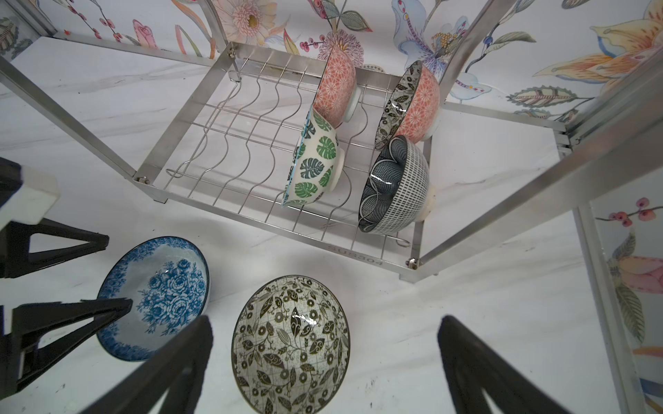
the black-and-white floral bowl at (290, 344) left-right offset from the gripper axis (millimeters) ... left: 35
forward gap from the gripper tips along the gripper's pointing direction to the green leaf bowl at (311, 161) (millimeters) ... 165
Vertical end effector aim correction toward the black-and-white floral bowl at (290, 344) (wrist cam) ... down
